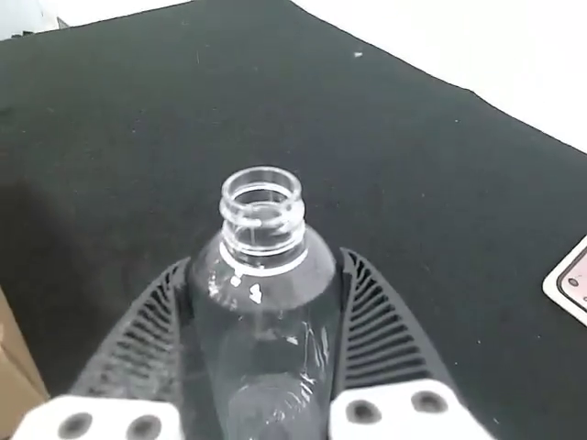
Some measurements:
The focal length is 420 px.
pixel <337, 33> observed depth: 38.4 cm.
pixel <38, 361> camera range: 17.2 cm.
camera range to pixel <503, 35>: 34.8 cm.
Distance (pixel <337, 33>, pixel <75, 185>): 26.9 cm.
